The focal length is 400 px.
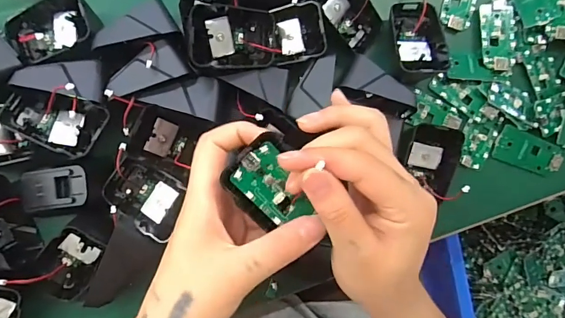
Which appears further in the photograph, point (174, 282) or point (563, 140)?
point (563, 140)

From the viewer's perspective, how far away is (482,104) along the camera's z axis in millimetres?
365

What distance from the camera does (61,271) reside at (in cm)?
31.7

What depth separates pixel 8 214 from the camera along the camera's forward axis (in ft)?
1.036

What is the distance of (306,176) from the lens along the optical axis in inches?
8.09

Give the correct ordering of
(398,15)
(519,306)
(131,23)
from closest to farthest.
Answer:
(131,23) < (398,15) < (519,306)

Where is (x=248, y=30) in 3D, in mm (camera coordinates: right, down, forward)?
(-28, -104, 317)

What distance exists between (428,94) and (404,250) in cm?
19.4

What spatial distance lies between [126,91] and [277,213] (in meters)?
0.149

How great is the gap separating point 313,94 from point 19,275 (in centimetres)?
25.6

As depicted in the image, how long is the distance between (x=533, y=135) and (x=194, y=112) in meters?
0.304

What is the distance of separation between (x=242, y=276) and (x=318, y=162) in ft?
0.242

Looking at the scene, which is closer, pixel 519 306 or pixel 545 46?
pixel 545 46

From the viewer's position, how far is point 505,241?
67.7 centimetres

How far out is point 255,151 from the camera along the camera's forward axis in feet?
0.771

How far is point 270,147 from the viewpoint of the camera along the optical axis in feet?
0.773

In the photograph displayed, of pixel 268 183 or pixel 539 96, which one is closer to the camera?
pixel 268 183

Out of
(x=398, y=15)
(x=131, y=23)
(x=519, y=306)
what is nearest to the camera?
(x=131, y=23)

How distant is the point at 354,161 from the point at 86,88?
208mm

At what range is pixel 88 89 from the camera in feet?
0.964

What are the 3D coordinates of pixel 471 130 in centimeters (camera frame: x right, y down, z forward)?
(17.3, -2.7, 37.1)

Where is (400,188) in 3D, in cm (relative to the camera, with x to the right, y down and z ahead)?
(6.2, 1.5, 21.2)

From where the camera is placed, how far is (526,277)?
2.207 ft
